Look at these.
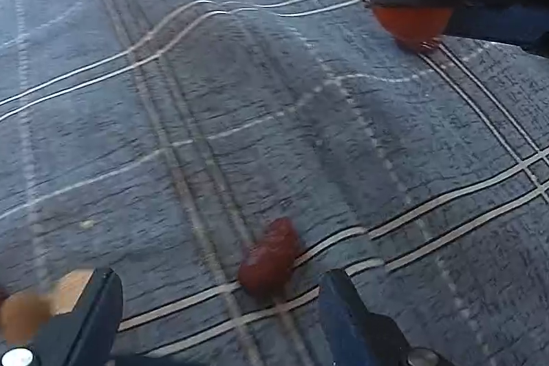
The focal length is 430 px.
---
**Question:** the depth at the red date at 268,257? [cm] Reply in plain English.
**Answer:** The camera is 14.3 centimetres from the red date at 268,257.

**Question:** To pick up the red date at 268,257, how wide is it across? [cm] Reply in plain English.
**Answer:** Roughly 1.7 centimetres.

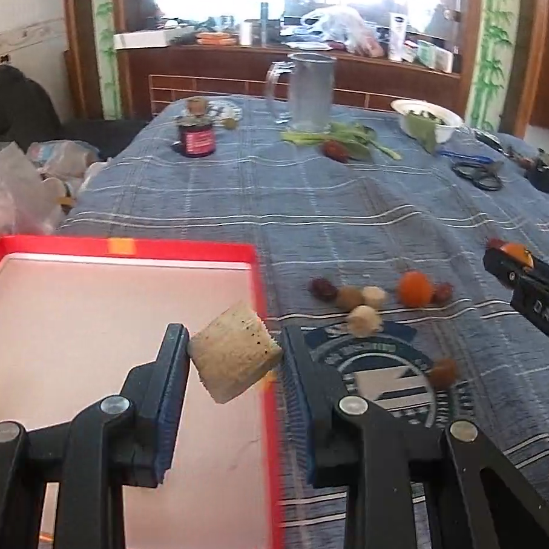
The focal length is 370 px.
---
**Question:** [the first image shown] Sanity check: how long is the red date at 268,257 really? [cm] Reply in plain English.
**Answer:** My estimate is 2.8 centimetres.

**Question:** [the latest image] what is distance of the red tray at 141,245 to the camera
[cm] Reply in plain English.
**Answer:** About 33.6 centimetres from the camera.

